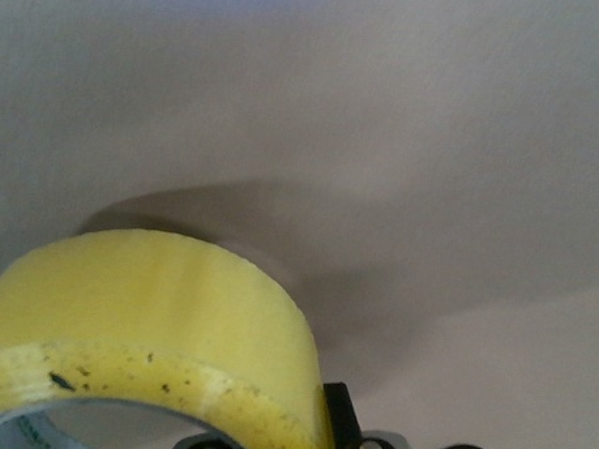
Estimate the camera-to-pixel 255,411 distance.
10.5 cm.

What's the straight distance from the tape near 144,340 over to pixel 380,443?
6.1 cm.

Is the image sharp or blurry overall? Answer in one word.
Blurry

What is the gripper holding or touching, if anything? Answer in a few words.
Apparently a roll of tape

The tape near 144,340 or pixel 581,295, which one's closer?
The tape near 144,340.

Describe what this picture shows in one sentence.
A roll of yellow tape with dark specks on its edge is in front of a plain greyish surface, with some black parts at the bottom of the view.

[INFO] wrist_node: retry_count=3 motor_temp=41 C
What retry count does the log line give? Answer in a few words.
3 retries

